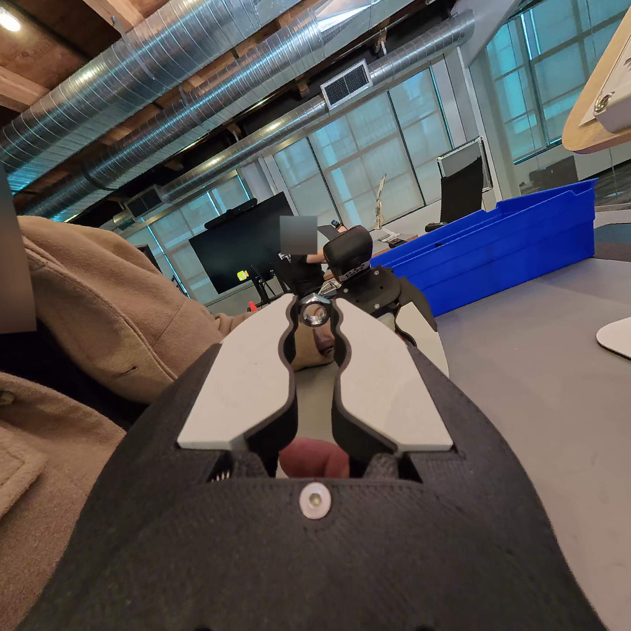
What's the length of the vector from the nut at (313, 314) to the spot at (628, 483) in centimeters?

about 18.3cm

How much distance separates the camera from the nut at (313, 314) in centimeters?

about 13.8cm

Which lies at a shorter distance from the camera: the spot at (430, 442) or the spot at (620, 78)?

the spot at (430, 442)

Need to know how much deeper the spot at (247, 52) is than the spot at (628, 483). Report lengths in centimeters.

about 257.9cm

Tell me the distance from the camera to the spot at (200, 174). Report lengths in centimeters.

about 434.5cm

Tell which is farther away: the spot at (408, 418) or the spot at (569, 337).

the spot at (569, 337)

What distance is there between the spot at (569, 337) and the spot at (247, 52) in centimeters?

about 378.8cm

